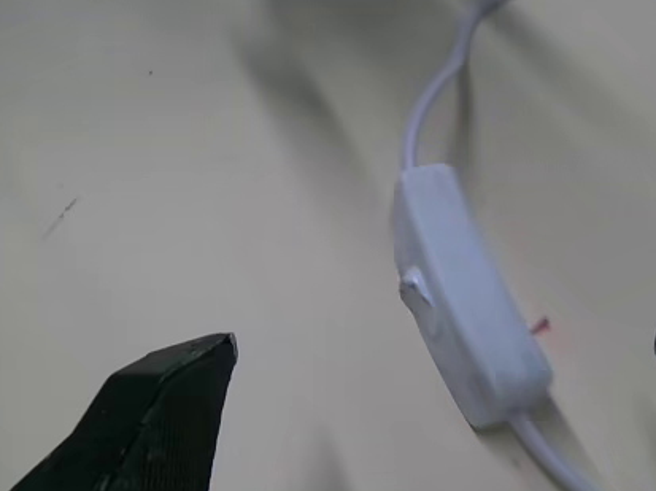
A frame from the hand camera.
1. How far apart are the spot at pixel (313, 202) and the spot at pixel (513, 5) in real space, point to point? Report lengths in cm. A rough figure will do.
12 centimeters
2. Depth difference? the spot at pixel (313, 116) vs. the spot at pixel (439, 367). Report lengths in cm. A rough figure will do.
8 centimeters
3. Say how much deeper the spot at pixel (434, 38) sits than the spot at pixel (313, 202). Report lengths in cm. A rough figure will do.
4 centimeters
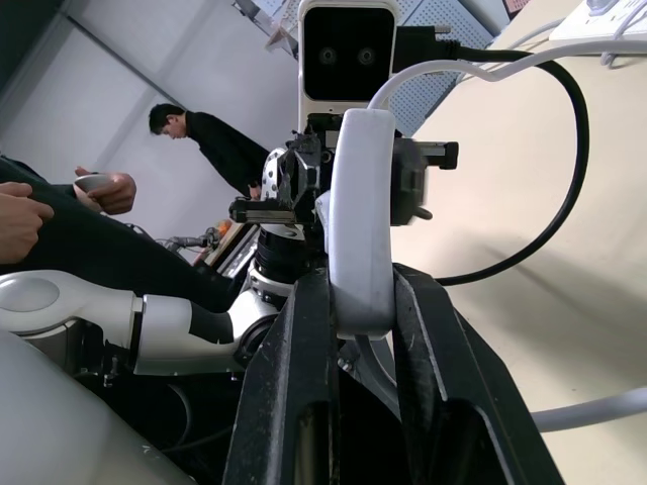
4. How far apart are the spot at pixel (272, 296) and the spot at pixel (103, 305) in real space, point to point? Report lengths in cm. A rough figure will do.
13 centimeters
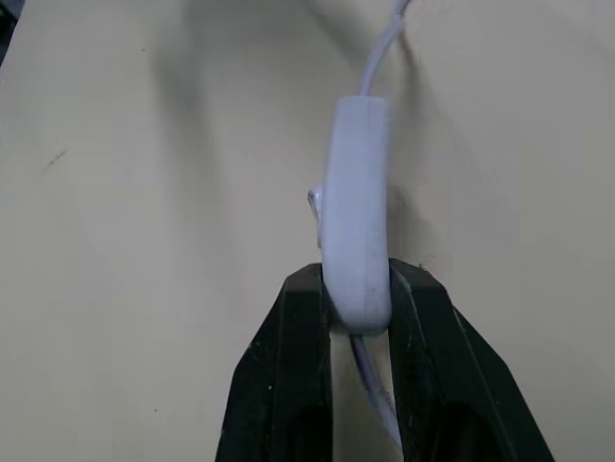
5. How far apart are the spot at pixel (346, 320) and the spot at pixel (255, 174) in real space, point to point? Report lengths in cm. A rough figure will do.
9 centimeters
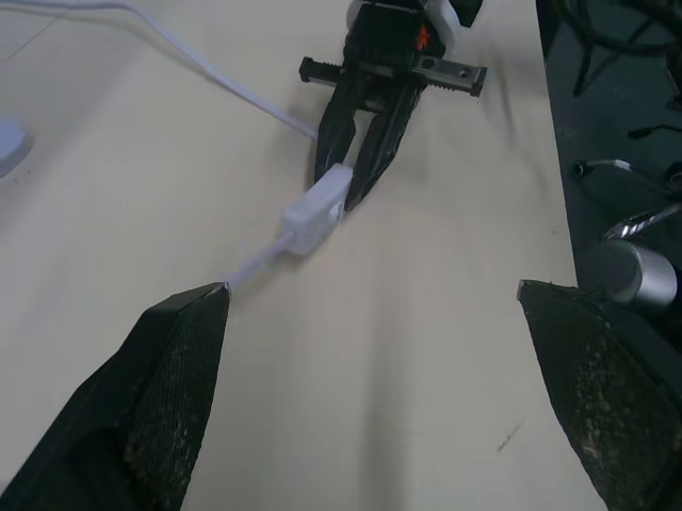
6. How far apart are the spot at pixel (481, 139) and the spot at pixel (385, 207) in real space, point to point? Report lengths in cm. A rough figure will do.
10 centimeters
